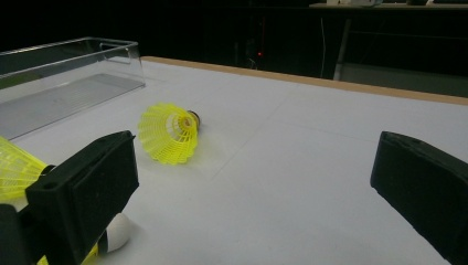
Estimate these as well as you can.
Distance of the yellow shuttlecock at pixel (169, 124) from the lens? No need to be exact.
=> about 10 in
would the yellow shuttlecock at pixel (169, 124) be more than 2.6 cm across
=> yes
